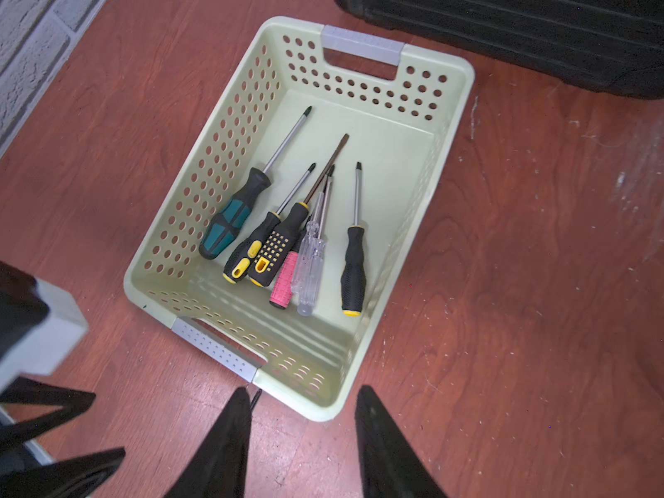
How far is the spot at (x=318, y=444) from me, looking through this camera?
26.4 centimetres.
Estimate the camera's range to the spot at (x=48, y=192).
35.9 centimetres.
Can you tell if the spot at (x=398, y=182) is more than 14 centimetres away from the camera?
Yes.
